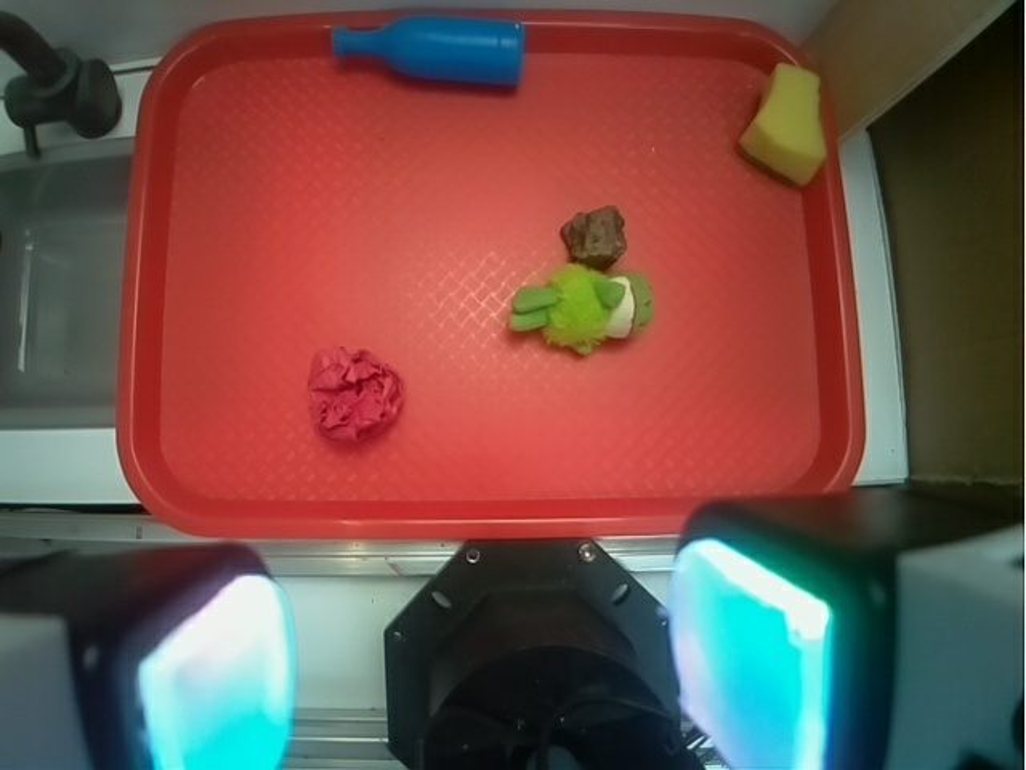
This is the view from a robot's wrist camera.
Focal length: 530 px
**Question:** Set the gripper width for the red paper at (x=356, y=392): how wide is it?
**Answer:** 4.7 cm

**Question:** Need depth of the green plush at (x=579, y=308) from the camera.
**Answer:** 26.2 cm

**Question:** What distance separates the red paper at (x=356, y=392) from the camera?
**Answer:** 26.8 cm

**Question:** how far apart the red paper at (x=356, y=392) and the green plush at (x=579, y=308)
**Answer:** 11.9 cm

